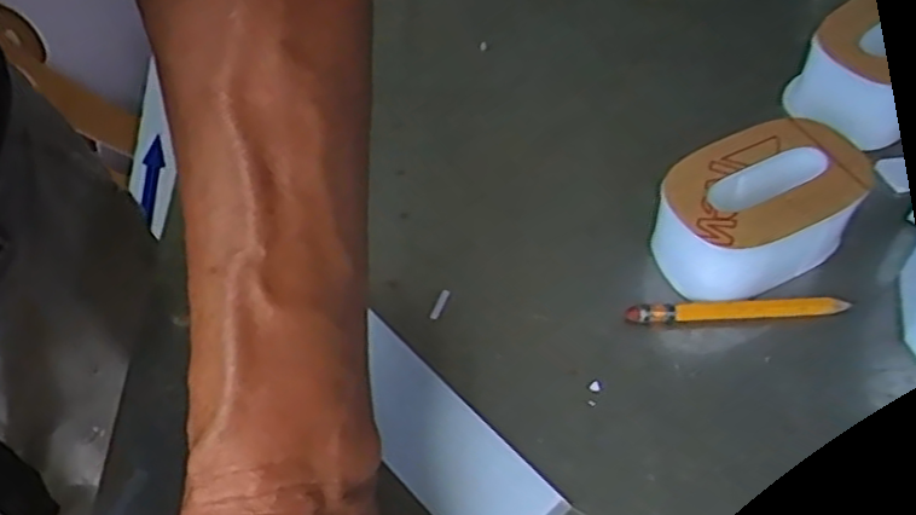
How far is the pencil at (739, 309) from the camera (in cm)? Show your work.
Edge pixels: (625, 315), (851, 305)
True span across the line of sight ~ 9.5 cm
Apparent span = sqrt((851 - 625)**2 + (315 - 305)**2) = 226 px
Focal length ~ 800 px
Distance = focal length * true span / apparent span = 800 * 9.5 / 226 = 33.6 cm
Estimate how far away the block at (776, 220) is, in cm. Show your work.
Edge pixels: (653, 258), (868, 158)
True span across the line of sight ~ 10.1 cm
Apparent span = sqrt((868 - 653)**2 + (258 - 158)**2) = 237 px
Distance = focal length * true span / apparent span = 800 * 10.1 / 237 = 34.1 cm
